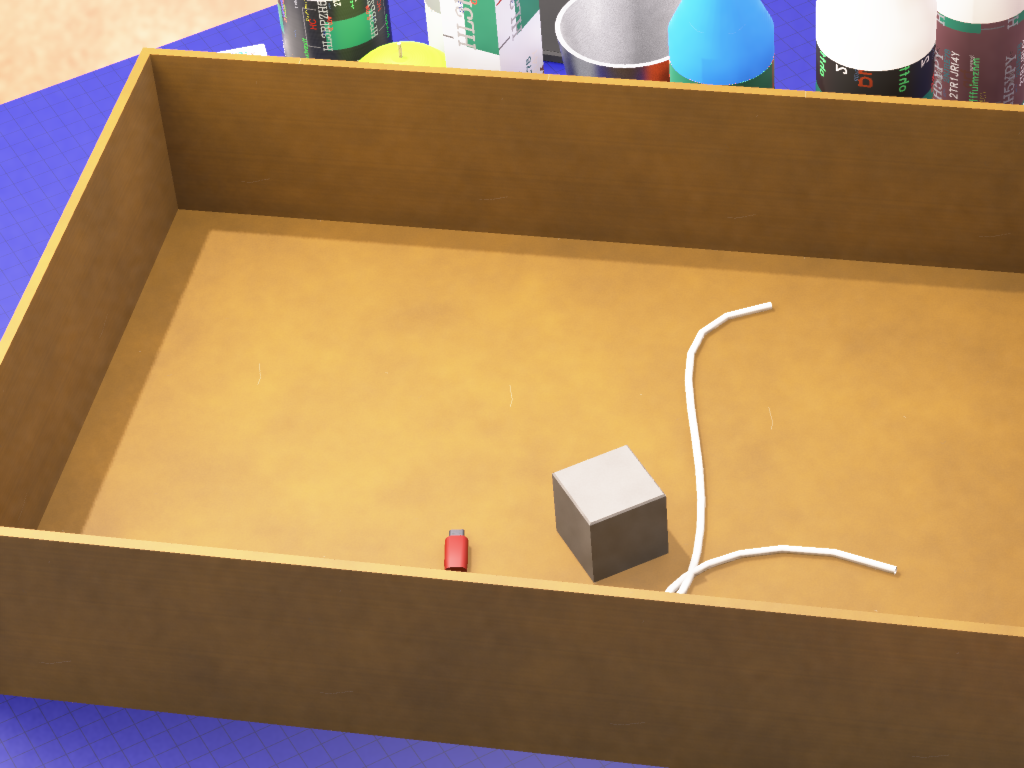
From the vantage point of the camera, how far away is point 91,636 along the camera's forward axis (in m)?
1.48

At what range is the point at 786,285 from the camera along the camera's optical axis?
1.72m

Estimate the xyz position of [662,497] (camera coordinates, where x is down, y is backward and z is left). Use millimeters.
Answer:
(59, -1532, -78)

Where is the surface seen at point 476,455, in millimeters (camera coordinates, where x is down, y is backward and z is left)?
(40, -1627, 20)

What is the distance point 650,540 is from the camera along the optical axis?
1.55 m

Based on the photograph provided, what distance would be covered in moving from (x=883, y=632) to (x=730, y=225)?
425 millimetres

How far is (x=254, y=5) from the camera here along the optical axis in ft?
10.33

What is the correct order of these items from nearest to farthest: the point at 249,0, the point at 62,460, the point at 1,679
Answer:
1. the point at 1,679
2. the point at 62,460
3. the point at 249,0

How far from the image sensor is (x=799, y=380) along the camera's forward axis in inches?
65.15

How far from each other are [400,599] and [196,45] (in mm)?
638

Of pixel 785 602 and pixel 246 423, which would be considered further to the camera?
pixel 246 423

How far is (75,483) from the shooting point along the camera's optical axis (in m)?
1.63

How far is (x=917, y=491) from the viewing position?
158.4cm

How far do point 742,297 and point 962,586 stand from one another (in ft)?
0.85

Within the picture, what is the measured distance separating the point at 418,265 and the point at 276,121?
4.71 inches

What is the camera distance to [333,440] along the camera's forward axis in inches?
64.72

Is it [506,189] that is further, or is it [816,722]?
[506,189]

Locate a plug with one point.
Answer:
[456, 551]
